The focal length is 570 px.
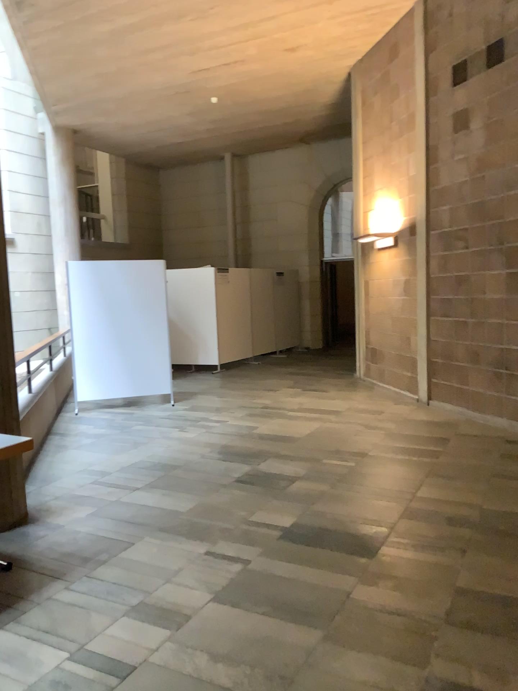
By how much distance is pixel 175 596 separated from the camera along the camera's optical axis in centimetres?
283

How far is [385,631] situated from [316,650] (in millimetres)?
340

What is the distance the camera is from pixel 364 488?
166 inches

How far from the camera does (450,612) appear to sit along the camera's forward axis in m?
2.63

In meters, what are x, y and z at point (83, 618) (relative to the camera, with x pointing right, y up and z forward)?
(-0.82, -1.28, 2.67)

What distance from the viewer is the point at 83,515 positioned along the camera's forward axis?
386 centimetres

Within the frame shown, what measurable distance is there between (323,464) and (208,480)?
99cm

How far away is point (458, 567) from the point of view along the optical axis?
10.00ft

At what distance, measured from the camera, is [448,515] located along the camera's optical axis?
12.1 ft

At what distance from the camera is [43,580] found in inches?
119

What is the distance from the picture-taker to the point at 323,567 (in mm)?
3092

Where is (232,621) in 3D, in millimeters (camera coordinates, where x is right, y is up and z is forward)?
(-128, -1263, 2613)

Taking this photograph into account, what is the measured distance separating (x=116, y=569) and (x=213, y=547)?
559 millimetres

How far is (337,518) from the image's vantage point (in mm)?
3711

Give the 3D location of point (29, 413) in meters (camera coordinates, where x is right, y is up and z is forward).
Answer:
(-1.72, -0.52, 4.28)
